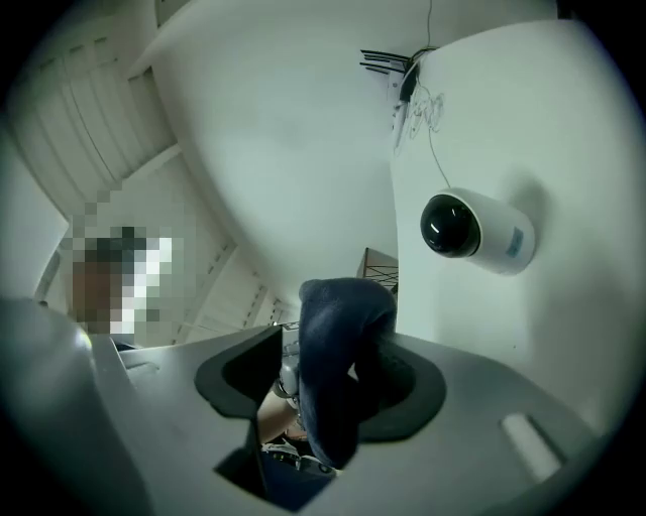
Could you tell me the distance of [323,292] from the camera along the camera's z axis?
0.095 m

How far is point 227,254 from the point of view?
229.9 cm

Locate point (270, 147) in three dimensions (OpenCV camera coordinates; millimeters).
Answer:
(-389, -819, 1010)

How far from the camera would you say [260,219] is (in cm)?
174.5

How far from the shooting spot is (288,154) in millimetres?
1037

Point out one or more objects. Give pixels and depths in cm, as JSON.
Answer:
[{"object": "cloth", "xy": [343, 313], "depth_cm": 8.4}]

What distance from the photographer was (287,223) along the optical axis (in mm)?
1689

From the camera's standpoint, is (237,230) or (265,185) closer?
(265,185)

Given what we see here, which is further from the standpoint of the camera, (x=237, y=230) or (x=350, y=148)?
(x=237, y=230)

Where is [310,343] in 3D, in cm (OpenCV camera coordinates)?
(-0.6, 5.6, 8.7)

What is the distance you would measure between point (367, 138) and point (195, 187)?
1.972 m

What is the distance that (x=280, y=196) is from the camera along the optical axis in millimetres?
1392

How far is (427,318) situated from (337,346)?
0.265 m

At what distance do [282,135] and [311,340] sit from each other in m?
1.257

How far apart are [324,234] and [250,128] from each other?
3.967 ft

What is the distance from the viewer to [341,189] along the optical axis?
119.0 cm

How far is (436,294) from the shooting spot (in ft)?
0.779

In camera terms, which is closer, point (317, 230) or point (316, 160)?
point (316, 160)
